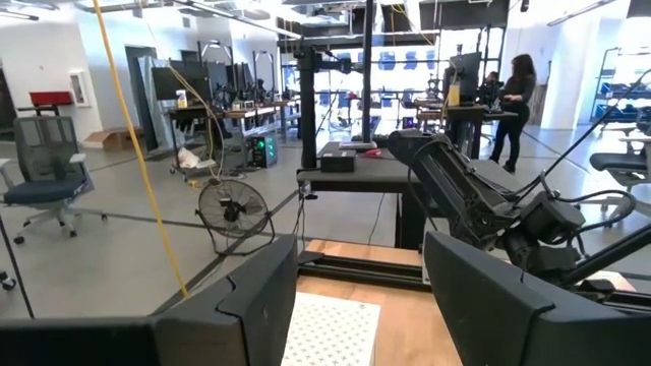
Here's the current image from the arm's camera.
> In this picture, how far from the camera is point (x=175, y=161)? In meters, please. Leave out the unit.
5.20
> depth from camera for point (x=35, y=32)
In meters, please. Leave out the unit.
5.10
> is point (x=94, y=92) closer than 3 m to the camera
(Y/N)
N
